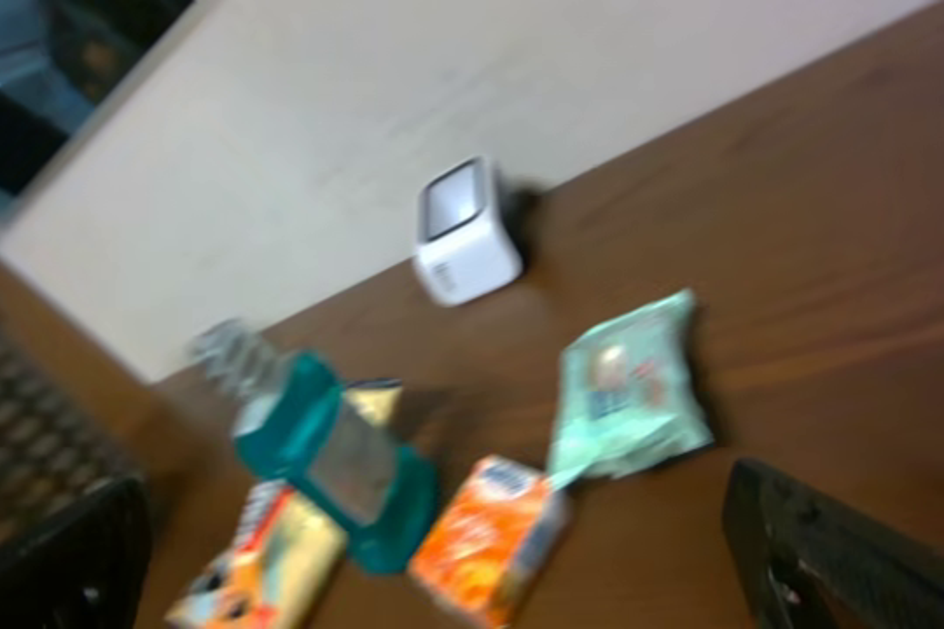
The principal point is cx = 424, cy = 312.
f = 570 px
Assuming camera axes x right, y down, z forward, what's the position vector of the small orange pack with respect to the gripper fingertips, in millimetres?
[34, 75, 185]

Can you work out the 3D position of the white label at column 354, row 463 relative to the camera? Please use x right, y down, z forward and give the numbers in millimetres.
[-40, 85, 318]

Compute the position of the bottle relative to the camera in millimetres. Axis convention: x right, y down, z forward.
[-61, 69, 299]

